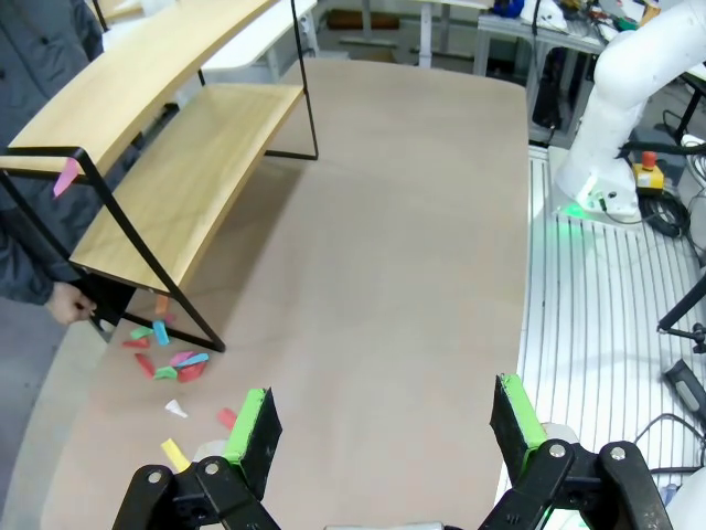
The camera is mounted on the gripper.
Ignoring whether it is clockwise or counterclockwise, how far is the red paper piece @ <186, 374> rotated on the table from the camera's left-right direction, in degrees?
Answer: 23
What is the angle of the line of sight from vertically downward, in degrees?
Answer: 34
